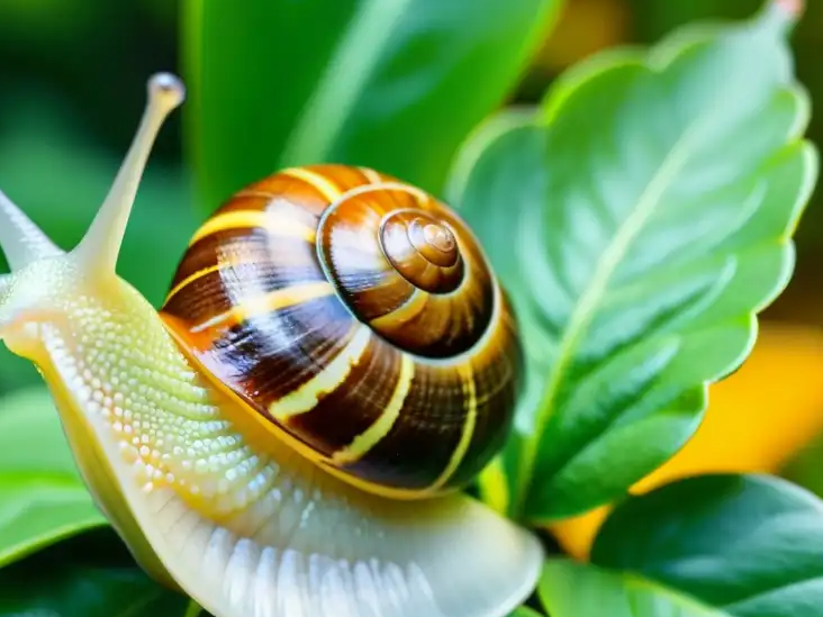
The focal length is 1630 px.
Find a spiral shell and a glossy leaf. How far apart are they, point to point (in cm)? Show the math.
Spiral shell: pixel (354, 327), depth ≈ 10.2 cm
Glossy leaf: pixel (640, 244), depth ≈ 11.2 cm
Gap in the image plane ≈ 2.1 cm
Depth gap = 11.2 - 10.2 = 1.0 cm
Distance = √(gap in the image plane² + depth gap²) = √(2.1² + 1.0²) = 2.3 cm
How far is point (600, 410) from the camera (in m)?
0.11
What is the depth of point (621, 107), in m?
0.12
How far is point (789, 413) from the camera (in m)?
0.15
